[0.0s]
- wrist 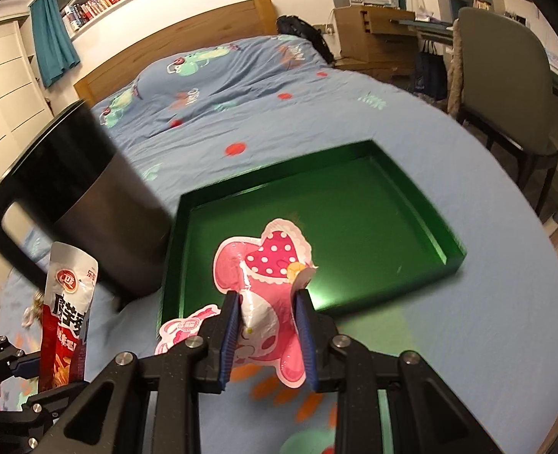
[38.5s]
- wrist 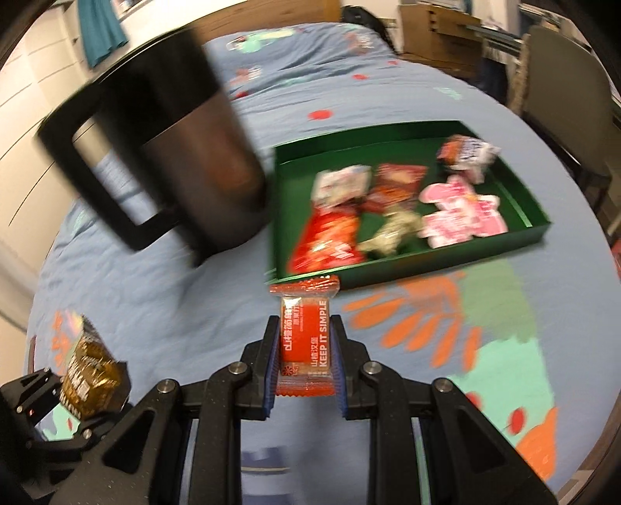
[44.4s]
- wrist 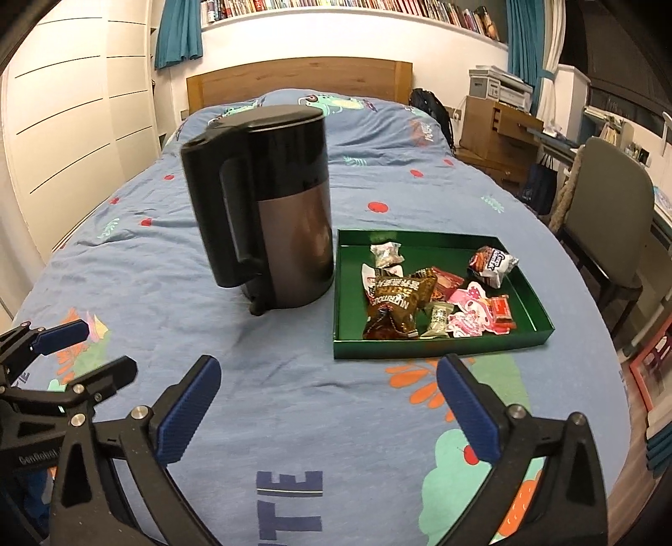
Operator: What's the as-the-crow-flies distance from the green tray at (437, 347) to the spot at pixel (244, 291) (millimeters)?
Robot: Just about 252 mm.
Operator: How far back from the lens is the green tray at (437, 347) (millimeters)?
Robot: 257 mm.
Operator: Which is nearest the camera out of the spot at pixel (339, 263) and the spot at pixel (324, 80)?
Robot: Pretty sure it's the spot at pixel (339, 263).
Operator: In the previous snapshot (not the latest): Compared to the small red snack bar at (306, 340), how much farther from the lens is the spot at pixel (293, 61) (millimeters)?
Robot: Looks like 598 mm.
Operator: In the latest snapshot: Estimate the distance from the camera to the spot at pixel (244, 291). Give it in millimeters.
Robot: Estimated at 338 mm.
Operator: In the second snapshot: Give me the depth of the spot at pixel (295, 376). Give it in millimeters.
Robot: The spot at pixel (295, 376) sits about 103 mm away.
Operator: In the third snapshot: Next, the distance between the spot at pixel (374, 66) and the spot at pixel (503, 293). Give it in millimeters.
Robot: Straight line: 1685 mm.
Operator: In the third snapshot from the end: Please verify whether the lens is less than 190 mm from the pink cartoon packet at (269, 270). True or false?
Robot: True.
